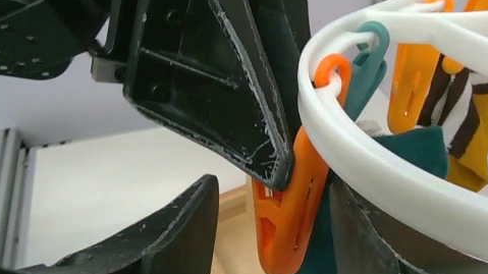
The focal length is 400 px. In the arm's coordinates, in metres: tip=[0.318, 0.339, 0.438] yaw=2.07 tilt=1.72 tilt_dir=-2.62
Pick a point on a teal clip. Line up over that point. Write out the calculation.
Teal clip: at (369, 65)
Spot straight below the gripper: (274, 183)
Offset right in the image: about 0.028 m
Offset up in the image: about 0.018 m
Image right, in the arm's axes = (cos(yaw), sin(yaw)) = (cos(2.07), sin(2.07)) = (-0.479, 0.878)
Image up, in the arm's axes = (-sin(yaw), cos(yaw)) = (-0.878, -0.479)
Move = offset right * image right + offset up * image up = 0.028 * (-0.479, 0.878) + 0.018 * (-0.878, -0.479) = (-0.029, 0.016) m
New position = tip + move = (0.318, 0.339) + (-0.029, 0.016) = (0.289, 0.355) m
Length of the move = sqrt((-0.029)^2 + 0.016^2) = 0.033 m
Lined up already (within 0.02 m)? 0.033 >= 0.02, so no
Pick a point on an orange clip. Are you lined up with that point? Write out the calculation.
Orange clip: at (285, 215)
Spot straight below the gripper: (274, 183)
Offset right in the image: about 0.003 m
Offset up in the image: about -0.022 m
Image right, in the arm's axes = (cos(yaw), sin(yaw)) = (cos(2.07), sin(2.07)) = (-0.479, 0.878)
Image up, in the arm's axes = (-sin(yaw), cos(yaw)) = (-0.878, -0.479)
Move = offset right * image right + offset up * image up = 0.003 * (-0.479, 0.878) + (-0.022) * (-0.878, -0.479) = (0.018, 0.013) m
New position = tip + move = (0.318, 0.339) + (0.018, 0.013) = (0.336, 0.352) m
Length of the move = sqrt(0.018^2 + 0.013^2) = 0.022 m
Lined up (within 0.02 m)? 0.022 >= 0.02, so no
